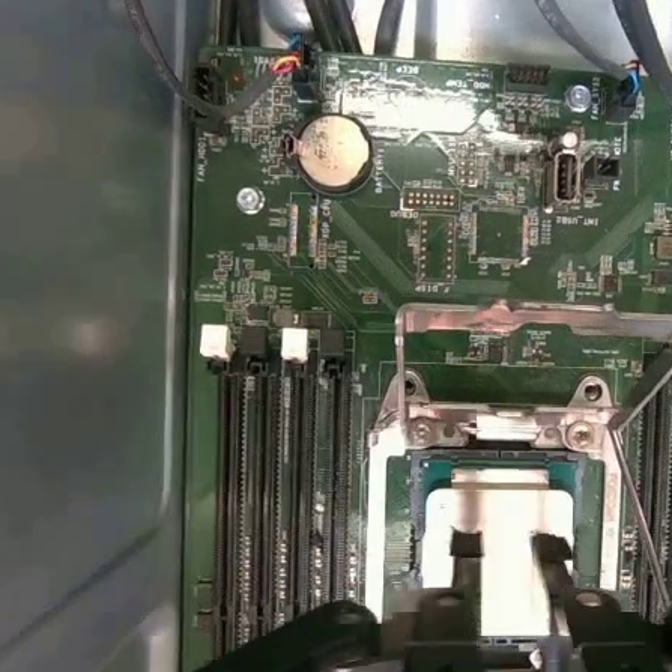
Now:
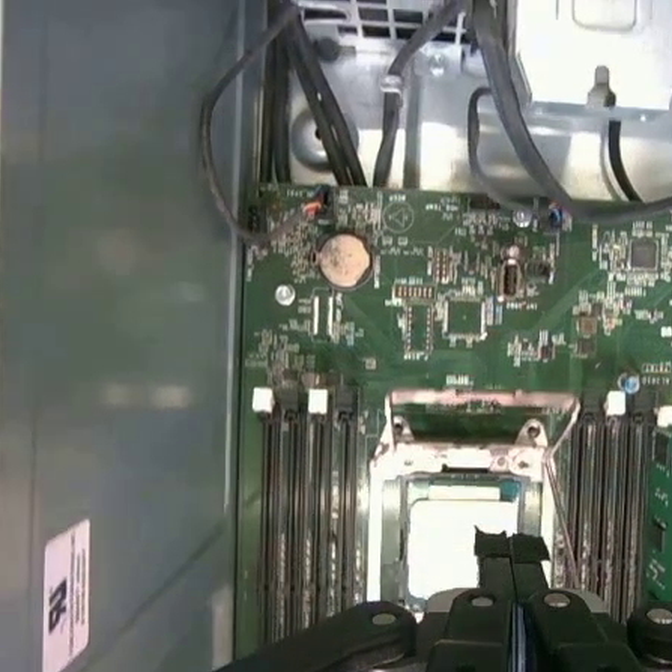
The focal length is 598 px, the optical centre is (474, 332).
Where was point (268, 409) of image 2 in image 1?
[224, 356]
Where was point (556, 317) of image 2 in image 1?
[624, 237]
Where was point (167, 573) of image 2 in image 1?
[47, 598]
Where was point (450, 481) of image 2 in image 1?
[480, 461]
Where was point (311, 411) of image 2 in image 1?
[286, 358]
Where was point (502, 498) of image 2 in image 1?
[552, 483]
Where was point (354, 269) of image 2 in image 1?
[346, 164]
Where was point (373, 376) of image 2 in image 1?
[374, 315]
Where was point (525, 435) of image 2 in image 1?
[582, 397]
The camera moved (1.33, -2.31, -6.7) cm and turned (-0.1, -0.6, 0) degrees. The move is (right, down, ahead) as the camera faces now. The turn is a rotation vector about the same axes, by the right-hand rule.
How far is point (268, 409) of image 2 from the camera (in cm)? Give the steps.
Same point in image 1: (224, 356)
Lens distortion: small
Corrected for the turn = (224, 356) rotated by (0.1, 0.6, 0) degrees = (231, 355)
Shift in y = 355 - 409 = -54 px
Pixels from centre = 355 - 332 = 23 px
Depth = (focal length * move down - pixels from centre * move ahead) / shift = (598 * (-2.31) - 23 * (-6.7)) / (-54) = (-1381.38 - (-154.1)) / (-54) = -1227.28 / (-54) = 22.7 cm
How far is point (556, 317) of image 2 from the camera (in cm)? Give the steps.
Same point in image 1: (624, 237)
Lens distortion: small
Corrected for the turn = (624, 237) rotated by (0.1, 0.6, 0) degrees = (631, 236)
Shift in y = 236 - 317 = -81 px
Pixels from centre = 236 - 332 = -96 px
Depth = (focal length * move down - pixels from centre * move ahead) / shift = (598 * (-2.31) - (-96) * (-6.7)) / (-81) = (-1381.38 - 643.2) / (-81) = -2024.58 / (-81) = 25.0 cm
